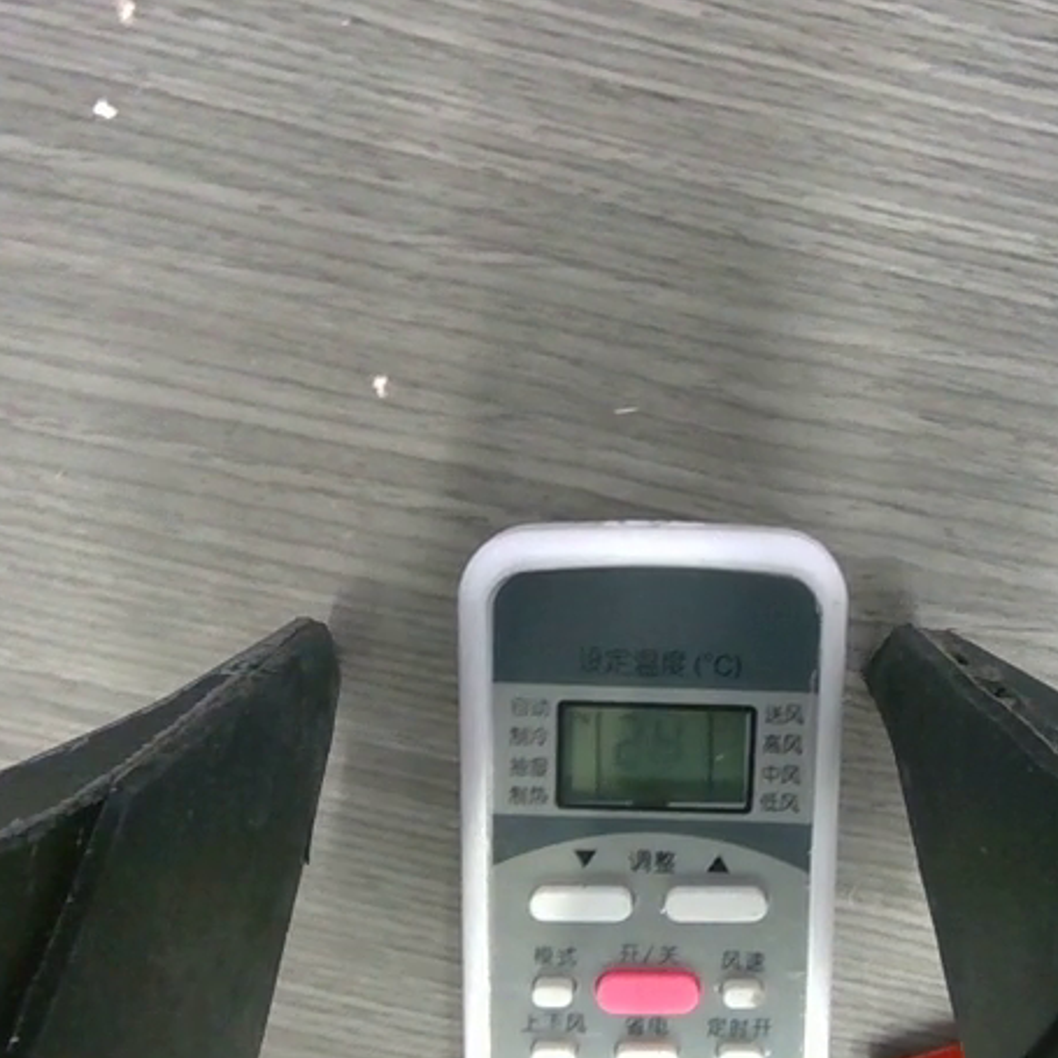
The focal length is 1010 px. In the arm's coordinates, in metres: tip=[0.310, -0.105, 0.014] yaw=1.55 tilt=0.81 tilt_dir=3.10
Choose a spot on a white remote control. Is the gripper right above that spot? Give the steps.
White remote control: at (652, 633)
Spot straight below the gripper: (627, 656)
Error right in the image ~ 0.004 m
Error up in the image ~ 0.005 m
Image right, in the arm's axes = (cos(yaw), sin(yaw)) = (cos(1.55), sin(1.55)) = (0.021, 1.000)
Image up, in the arm's axes = (-sin(yaw), cos(yaw)) = (-1.000, 0.021)
Move = error right * image right + error up * image up = 0.004 * (0.021, 1.000) + 0.005 * (-1.000, 0.021) = (-0.005, 0.004) m
New position = tip + move = (0.310, -0.105) + (-0.005, 0.004) = (0.305, -0.101) m
Length of the move = sqrt((-0.005)**2 + 0.004**2) = 0.006 m
Lined up (within 0.02 m)? 0.006 < 0.02, so yes
